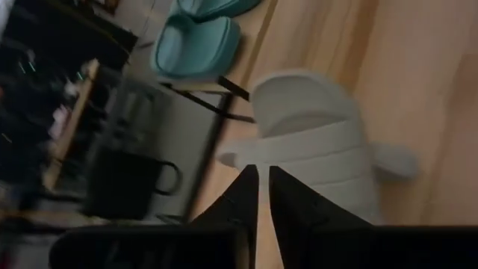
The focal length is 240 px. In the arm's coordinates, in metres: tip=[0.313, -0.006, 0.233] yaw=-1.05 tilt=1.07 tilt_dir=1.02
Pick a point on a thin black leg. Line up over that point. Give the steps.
Thin black leg: at (222, 81)
Spot straight below the gripper: (395, 236)
Gap right in the image ≈ -0.107 m
Gap up in the image ≈ 0.175 m
Image right, in the arm's axes = (cos(yaw), sin(yaw)) = (cos(-1.05), sin(-1.05)) = (0.498, -0.867)
Image up, in the arm's axes = (-sin(yaw), cos(yaw)) = (0.867, 0.498)
Move = gap right × image right + gap up × image up = -0.107 × (0.498, -0.867) + 0.175 × (0.867, 0.498) = (0.098, 0.180) m
Target = tip + move = (0.313, -0.006) + (0.098, 0.180) = (0.411, 0.174) m
Distance to move = √(0.098² + 0.180²) = 0.205 m
Lined up already (within 0.02 m)? 0.205 ≥ 0.02, so no
